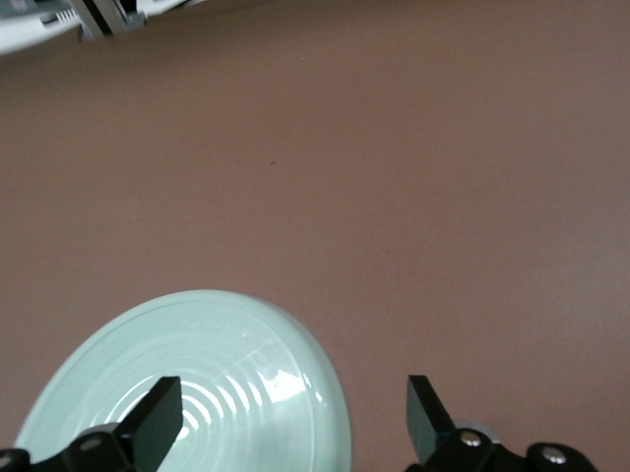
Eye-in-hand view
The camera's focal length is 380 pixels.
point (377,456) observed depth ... 188 mm
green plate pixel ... (196,393)
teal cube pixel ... Teal cube not found
